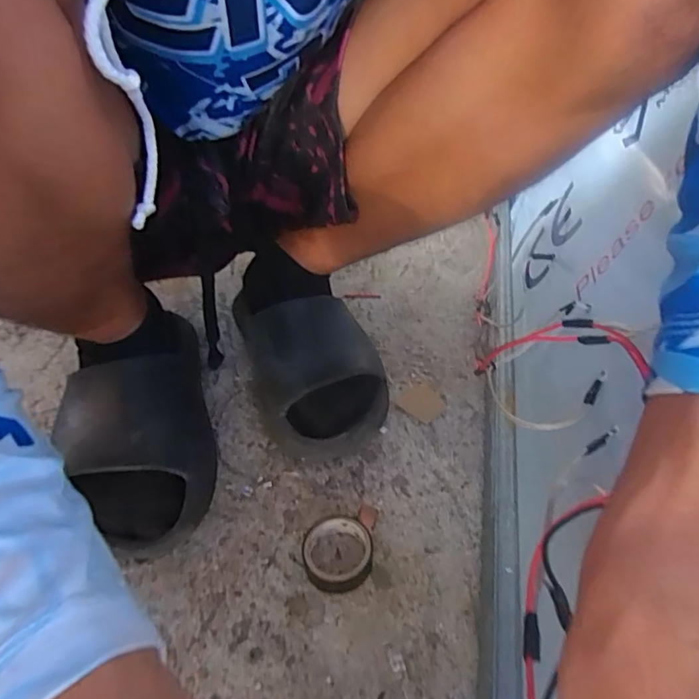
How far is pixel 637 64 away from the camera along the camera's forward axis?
225 millimetres

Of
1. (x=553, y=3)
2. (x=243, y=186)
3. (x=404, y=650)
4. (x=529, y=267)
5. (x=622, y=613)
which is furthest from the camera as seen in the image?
(x=529, y=267)

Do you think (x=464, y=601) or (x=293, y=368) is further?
(x=293, y=368)

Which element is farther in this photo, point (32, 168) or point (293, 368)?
point (293, 368)

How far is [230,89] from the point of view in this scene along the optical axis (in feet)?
0.95

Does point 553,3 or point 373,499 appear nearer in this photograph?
point 553,3

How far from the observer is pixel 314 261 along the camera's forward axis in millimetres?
483

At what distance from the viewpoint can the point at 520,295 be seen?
0.58 meters

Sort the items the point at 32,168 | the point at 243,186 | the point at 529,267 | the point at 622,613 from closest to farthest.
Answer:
the point at 622,613 → the point at 32,168 → the point at 243,186 → the point at 529,267

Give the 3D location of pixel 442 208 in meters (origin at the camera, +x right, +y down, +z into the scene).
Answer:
(0.064, -0.096, 0.356)

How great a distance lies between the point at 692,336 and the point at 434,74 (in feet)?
0.67

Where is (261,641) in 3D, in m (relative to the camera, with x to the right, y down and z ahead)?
(-0.058, 0.194, 0.357)

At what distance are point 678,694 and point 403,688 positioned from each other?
273 mm

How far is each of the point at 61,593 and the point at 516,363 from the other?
0.41 metres

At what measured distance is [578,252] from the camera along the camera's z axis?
1.589 feet

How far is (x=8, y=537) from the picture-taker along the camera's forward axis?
191 mm

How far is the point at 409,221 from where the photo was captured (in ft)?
1.28

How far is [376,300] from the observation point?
64.1 centimetres

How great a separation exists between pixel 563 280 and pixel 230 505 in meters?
0.37

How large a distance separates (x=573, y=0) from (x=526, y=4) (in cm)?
2.2

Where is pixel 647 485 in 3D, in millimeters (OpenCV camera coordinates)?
(81, 37, 140)

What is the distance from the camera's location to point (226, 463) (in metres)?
0.46

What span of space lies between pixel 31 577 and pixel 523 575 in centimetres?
30.4
